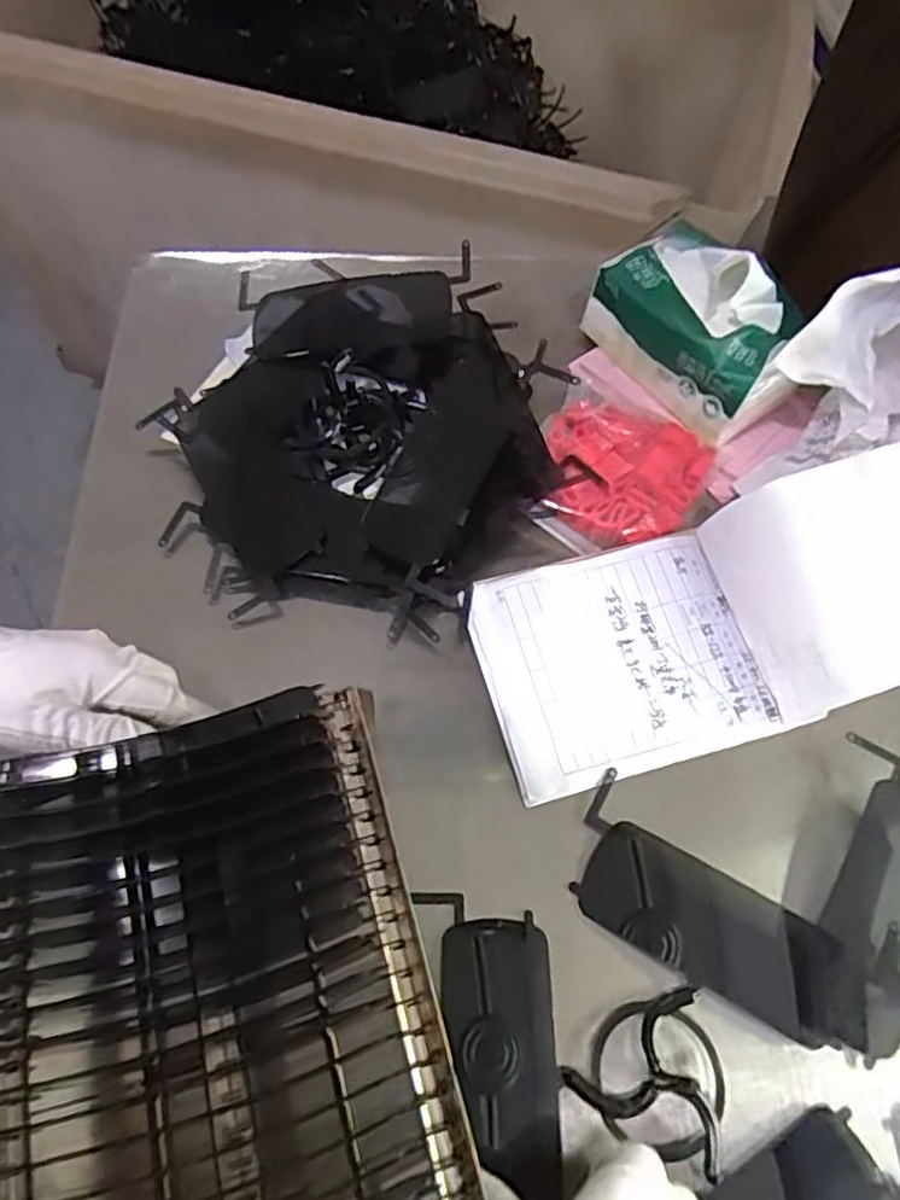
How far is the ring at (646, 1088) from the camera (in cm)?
37.4
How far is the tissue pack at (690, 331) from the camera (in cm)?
55.4
